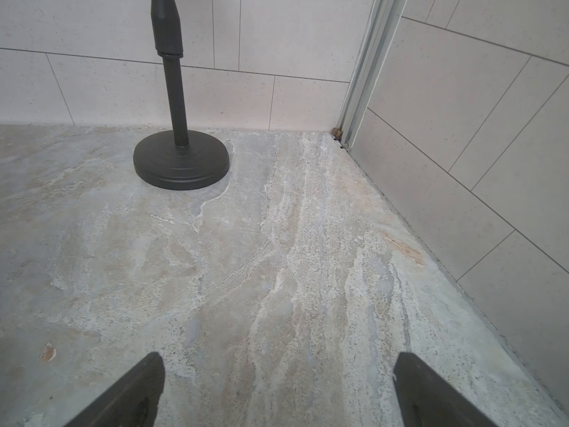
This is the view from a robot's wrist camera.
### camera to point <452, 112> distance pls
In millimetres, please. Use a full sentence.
The camera sees point <452, 112> at a depth of 277 millimetres.

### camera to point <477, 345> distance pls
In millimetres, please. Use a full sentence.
The camera sees point <477, 345> at a depth of 207 millimetres.

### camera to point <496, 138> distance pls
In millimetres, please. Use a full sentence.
The camera sees point <496, 138> at a depth of 236 millimetres.

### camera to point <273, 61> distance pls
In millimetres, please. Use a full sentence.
The camera sees point <273, 61> at a depth of 407 millimetres.

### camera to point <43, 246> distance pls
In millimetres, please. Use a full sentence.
The camera sees point <43, 246> at a depth of 200 millimetres.

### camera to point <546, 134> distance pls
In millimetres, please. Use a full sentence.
The camera sees point <546, 134> at a depth of 204 millimetres.

